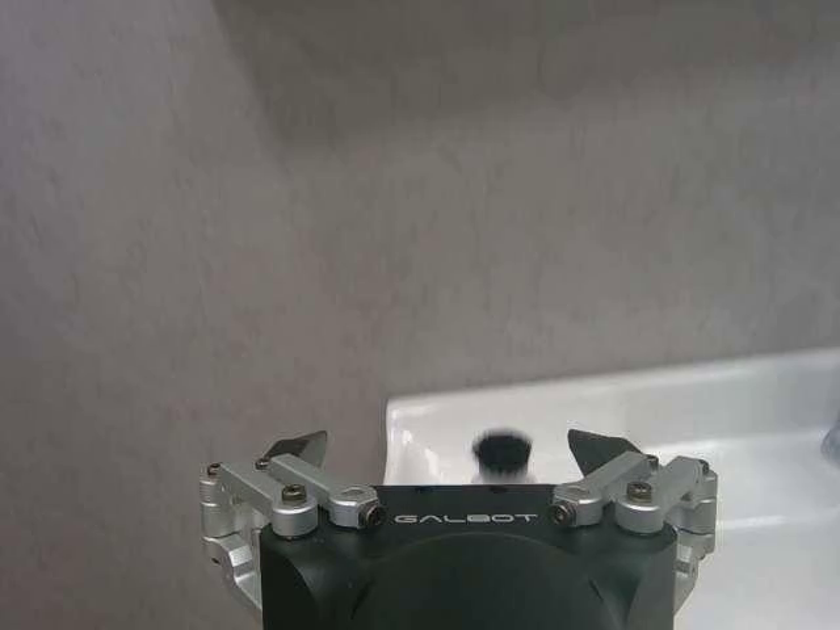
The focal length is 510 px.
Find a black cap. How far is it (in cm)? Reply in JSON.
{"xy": [502, 453], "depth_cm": 27.4}
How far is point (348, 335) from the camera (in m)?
0.477
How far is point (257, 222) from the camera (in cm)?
44.1
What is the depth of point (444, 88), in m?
0.392
